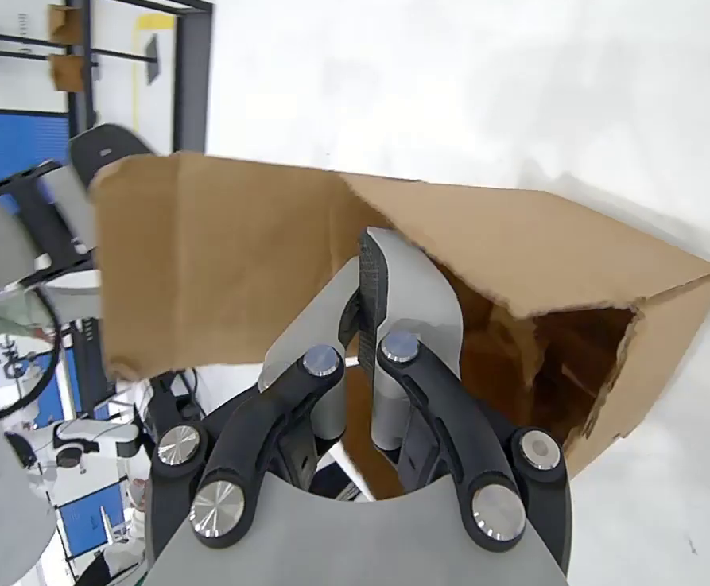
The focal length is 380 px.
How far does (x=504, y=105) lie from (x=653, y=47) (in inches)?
2.67

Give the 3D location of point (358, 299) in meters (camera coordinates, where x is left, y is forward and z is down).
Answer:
(0.001, 0.113, 0.003)

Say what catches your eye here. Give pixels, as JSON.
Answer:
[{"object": "carton", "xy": [549, 254]}]

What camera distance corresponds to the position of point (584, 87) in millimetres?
153

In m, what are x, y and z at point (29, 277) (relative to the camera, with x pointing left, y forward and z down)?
(0.146, 0.176, -0.006)

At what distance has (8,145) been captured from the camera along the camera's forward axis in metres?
3.422

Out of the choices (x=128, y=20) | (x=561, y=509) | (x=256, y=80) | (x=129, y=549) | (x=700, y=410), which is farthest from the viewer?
(x=128, y=20)

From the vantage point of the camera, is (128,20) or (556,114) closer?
(556,114)

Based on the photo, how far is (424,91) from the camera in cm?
21.6

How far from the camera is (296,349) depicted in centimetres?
9.5

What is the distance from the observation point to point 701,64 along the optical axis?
12.1cm

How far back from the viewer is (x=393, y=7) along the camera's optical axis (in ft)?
0.716

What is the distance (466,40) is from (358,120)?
0.313ft

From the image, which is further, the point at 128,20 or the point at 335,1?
the point at 128,20

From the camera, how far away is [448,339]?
9.6cm

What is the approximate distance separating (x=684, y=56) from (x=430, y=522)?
180 millimetres

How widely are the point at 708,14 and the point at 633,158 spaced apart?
0.190 feet

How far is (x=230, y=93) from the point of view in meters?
0.387
